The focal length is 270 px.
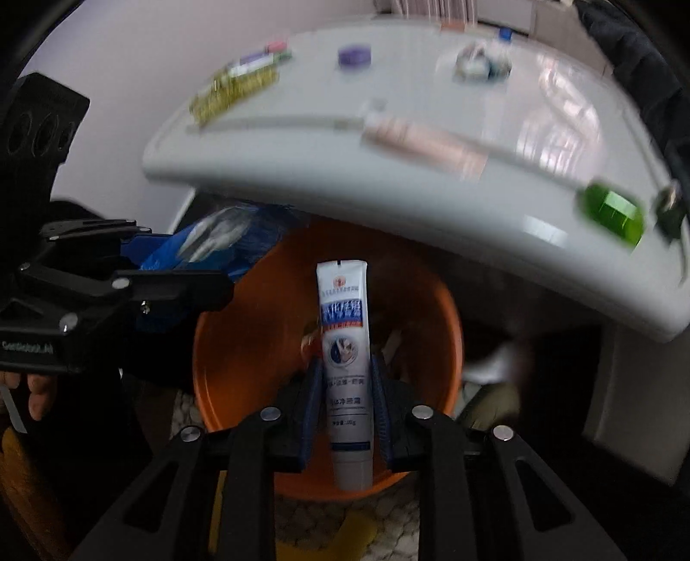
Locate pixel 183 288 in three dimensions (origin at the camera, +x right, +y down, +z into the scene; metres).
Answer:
(-0.061, -0.004, 0.085)

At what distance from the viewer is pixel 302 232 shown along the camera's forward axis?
0.753 ft

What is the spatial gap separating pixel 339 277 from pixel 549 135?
195 millimetres

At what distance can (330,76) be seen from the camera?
194 mm

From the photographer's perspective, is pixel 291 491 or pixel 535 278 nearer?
pixel 535 278

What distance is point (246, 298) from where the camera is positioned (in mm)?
262

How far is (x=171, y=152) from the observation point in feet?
0.69

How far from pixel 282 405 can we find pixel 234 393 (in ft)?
0.67

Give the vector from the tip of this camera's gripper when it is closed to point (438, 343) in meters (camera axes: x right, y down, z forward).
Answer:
(0.068, -0.003, 0.065)

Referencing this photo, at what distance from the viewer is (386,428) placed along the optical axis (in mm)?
74

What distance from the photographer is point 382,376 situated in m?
0.10

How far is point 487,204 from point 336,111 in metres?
0.14

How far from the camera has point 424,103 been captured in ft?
0.51

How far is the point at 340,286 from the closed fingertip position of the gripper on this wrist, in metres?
0.04

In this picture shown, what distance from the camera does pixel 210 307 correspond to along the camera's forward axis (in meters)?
0.10

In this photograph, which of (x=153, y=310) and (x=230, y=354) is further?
(x=230, y=354)

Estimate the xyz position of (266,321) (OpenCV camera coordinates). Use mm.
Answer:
(-97, 26, 305)

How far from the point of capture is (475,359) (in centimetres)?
39.2

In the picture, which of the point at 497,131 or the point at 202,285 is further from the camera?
the point at 497,131

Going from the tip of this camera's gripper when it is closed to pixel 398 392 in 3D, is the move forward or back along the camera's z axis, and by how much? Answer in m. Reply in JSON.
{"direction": "back", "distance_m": 0.039}

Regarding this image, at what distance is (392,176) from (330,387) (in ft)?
0.38

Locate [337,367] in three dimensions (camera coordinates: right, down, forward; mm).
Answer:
(-5, 30, 113)

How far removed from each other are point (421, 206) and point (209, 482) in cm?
14.8

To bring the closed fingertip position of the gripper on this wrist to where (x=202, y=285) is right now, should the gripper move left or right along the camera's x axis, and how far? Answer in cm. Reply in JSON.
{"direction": "left", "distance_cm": 5.8}

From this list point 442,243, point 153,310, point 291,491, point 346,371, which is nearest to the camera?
point 153,310

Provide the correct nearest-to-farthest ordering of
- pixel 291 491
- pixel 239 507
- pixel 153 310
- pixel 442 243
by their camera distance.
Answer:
pixel 239 507
pixel 153 310
pixel 442 243
pixel 291 491

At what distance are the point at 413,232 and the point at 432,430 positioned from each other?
101 mm
